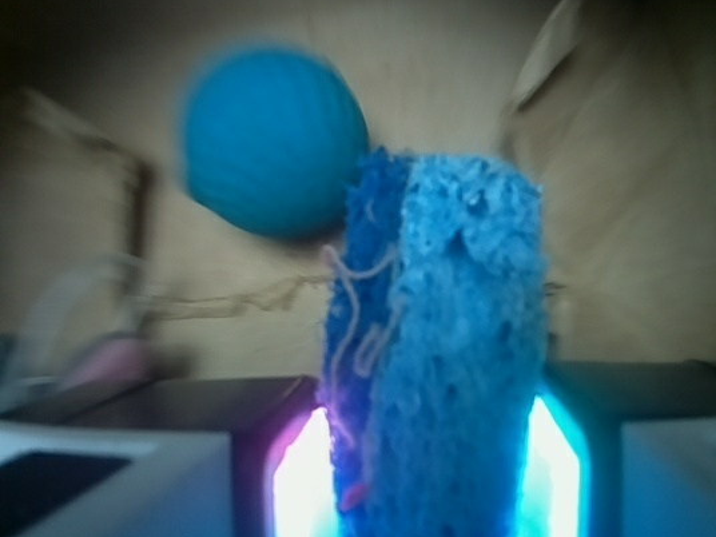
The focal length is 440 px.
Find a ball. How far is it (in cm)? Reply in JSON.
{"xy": [274, 143], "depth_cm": 8.8}
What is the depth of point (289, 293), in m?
0.114
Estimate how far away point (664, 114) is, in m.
0.117
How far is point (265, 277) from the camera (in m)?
0.115
